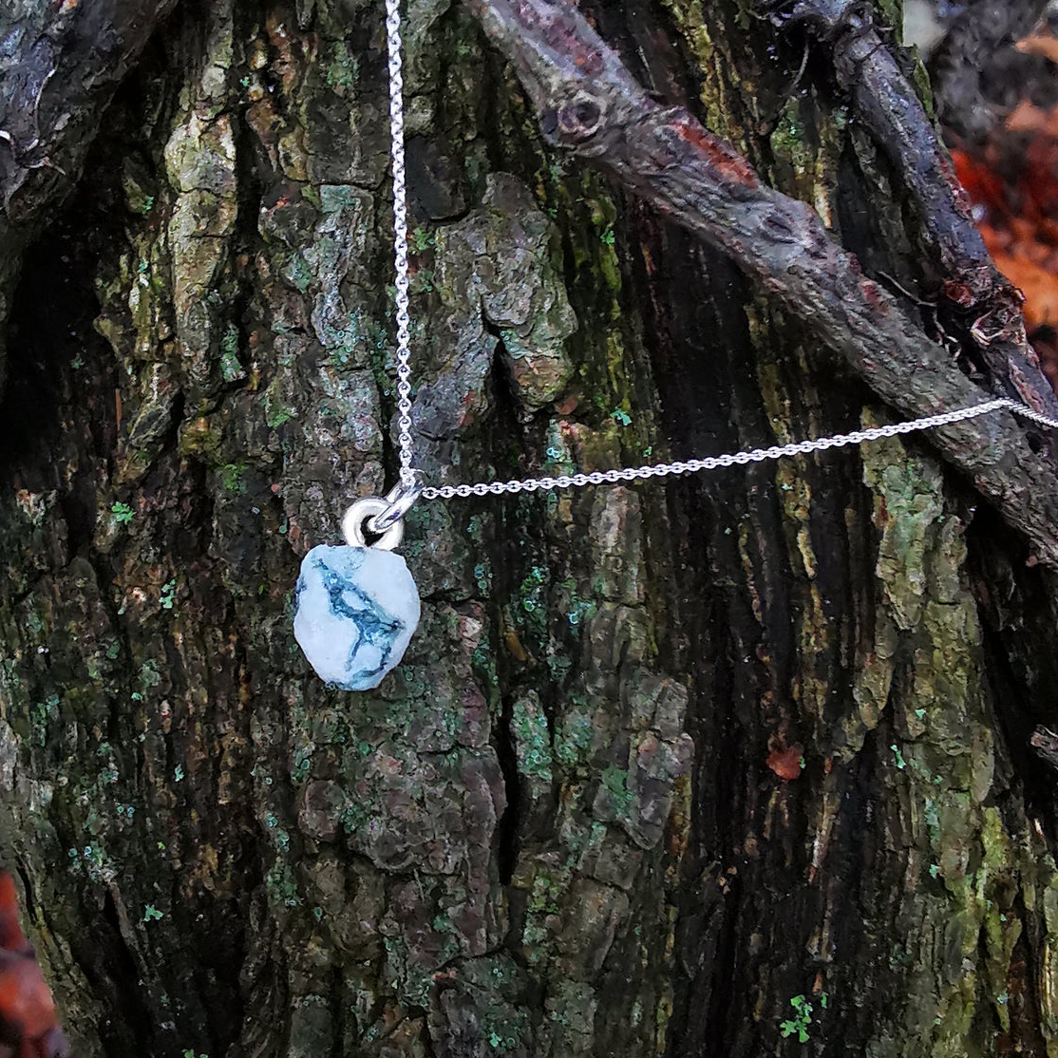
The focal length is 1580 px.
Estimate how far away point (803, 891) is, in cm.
16.7
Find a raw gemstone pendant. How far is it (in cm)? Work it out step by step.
Location: (356, 605)
Opposite edges: (347, 688), (368, 500)
Apparent span = √((368 - 347)² + (688 - 500)²) = 189 px
Actual span ≈ 1.8 cm
Depth = focal length × actual span / apparent span = 1580 × 1.8 / 189 = 15.0 cm
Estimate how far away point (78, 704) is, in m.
0.167
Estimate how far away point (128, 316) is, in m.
0.161
